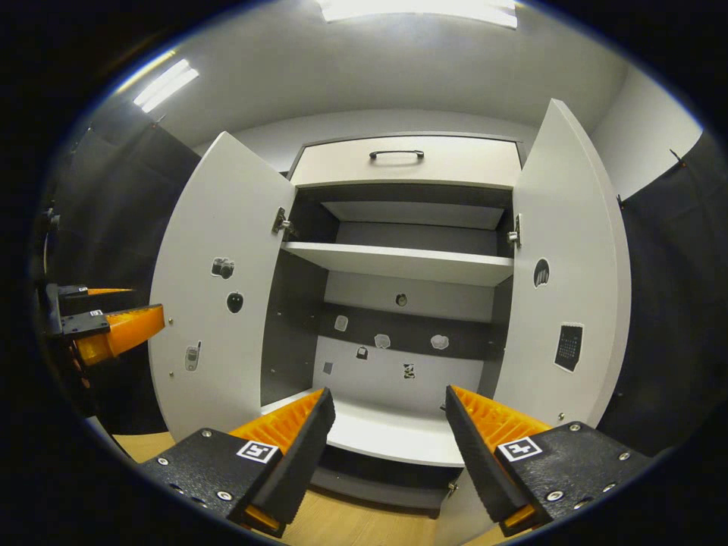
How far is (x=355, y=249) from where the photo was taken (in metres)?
0.47

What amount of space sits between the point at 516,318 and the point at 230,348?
50.5 centimetres

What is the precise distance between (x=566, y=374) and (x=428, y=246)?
2.025 ft

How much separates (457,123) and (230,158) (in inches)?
74.06

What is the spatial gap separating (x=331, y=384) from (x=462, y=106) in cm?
231.5

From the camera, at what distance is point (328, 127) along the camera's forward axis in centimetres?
172.5

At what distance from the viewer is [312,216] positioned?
0.65m

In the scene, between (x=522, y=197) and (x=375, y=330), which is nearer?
(x=522, y=197)

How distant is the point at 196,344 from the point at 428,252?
437mm

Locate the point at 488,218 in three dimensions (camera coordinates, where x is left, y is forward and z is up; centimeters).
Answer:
(-32.4, 56.5, 16.5)

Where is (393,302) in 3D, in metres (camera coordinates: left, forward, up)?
(-0.091, 0.751, -0.104)

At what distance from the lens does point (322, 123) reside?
68.61 inches

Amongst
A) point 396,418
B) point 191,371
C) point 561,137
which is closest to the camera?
point 561,137

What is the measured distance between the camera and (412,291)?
740 mm

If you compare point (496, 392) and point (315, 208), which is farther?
point (315, 208)

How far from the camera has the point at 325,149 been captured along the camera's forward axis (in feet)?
1.91

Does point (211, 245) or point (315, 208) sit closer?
point (211, 245)

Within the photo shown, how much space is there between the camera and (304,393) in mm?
686

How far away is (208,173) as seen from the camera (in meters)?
0.30

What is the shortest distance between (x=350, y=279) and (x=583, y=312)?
0.71 meters

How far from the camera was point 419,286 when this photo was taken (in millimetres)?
736

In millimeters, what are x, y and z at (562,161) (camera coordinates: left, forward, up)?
(-205, 167, 138)

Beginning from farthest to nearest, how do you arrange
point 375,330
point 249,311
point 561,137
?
point 375,330, point 249,311, point 561,137
